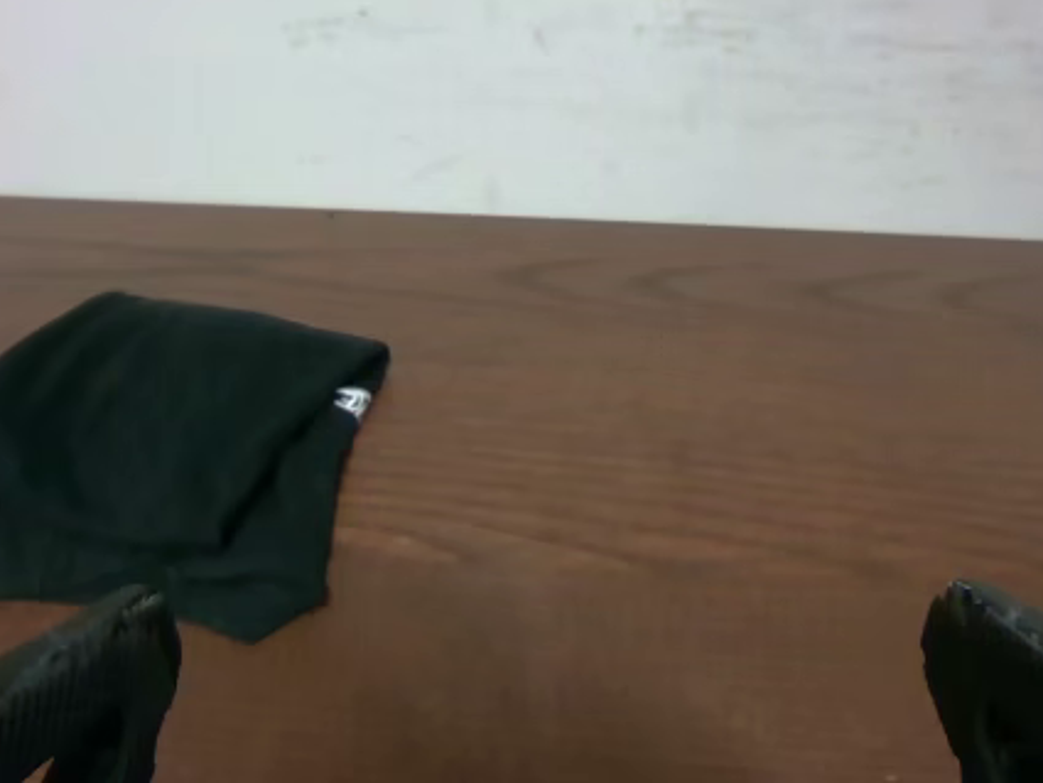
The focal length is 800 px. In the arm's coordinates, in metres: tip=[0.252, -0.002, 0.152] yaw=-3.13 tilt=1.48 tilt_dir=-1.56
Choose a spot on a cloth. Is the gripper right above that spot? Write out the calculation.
Cloth: pixel (133, 462)
Spot straight below the gripper: below the image
Gap right in the image ~ -0.166 m
Gap up in the image ~ 0.186 m
Image right, in the arm's axes = (cos(yaw), sin(yaw)) = (cos(-3.13), sin(-3.13)) = (-1.000, -0.012)
Image up, in the arm's axes = (-sin(yaw), cos(yaw)) = (0.012, -1.000)
Move = gap right * image right + gap up * image up = -0.166 * (-1.000, -0.012) + 0.186 * (0.012, -1.000) = (0.168, -0.184) m
New position = tip + move = (0.252, -0.002) + (0.168, -0.184) = (0.420, -0.186) m
Length of the move = sqrt(0.168**2 + (-0.184)**2) = 0.249 m
Lined up (within 0.02 m)? 0.249 >= 0.02, so no
